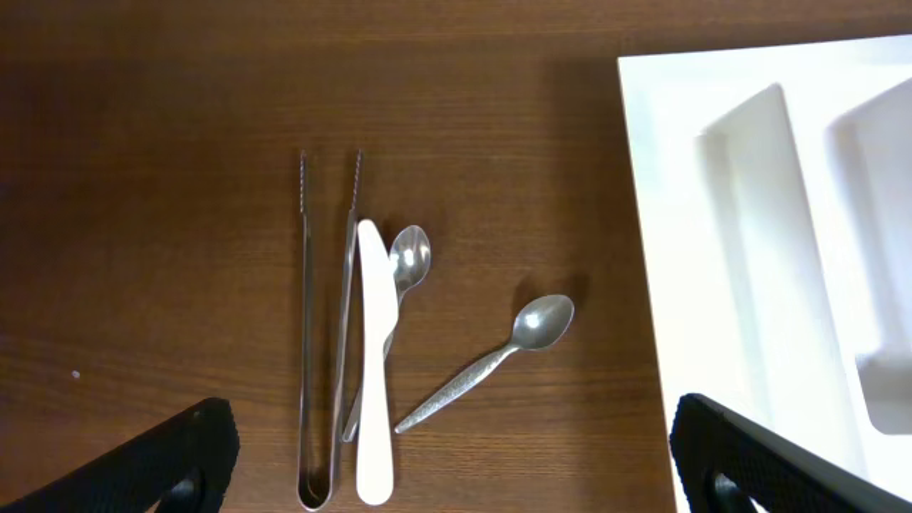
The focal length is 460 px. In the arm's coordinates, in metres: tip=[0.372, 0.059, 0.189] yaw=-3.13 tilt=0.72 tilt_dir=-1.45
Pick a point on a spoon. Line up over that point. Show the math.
Spoon: at (546, 315)
Going straight down, the gripper lands at: (484, 394)
Gap right in the image: about 0.038 m
Gap up in the image: about 0.047 m
Image right, in the arm's axes = (cos(yaw), sin(yaw)) = (cos(-3.13), sin(-3.13)) = (-1.000, -0.012)
Image up, in the arm's axes = (-sin(yaw), cos(yaw)) = (0.012, -1.000)
Move = gap right * image right + gap up * image up = 0.038 * (-1.000, -0.012) + 0.047 * (0.012, -1.000) = (-0.037, -0.047) m
Target = tip + move = (0.372, 0.059) + (-0.037, -0.047) = (0.335, 0.012) m
Distance to move = sqrt((-0.037)^2 + (-0.047)^2) = 0.060 m
Lined up before moving (within 0.02 m)? 0.060 >= 0.02, so no
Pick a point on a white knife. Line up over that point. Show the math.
White knife: at (378, 284)
Going straight down, the gripper lands at: (484, 394)
Gap right in the image: about -0.069 m
Gap up in the image: about 0.068 m
Image right, in the arm's axes = (cos(yaw), sin(yaw)) = (cos(-3.13), sin(-3.13)) = (-1.000, -0.012)
Image up, in the arm's axes = (-sin(yaw), cos(yaw)) = (0.012, -1.000)
Move = gap right * image right + gap up * image up = -0.069 * (-1.000, -0.012) + 0.068 * (0.012, -1.000) = (0.070, -0.067) m
Target = tip + move = (0.372, 0.059) + (0.070, -0.067) = (0.442, -0.008) m
Distance to move = sqrt(0.070^2 + (-0.067)^2) = 0.097 m
Lined up before moving (within 0.02 m)? 0.097 >= 0.02, so no
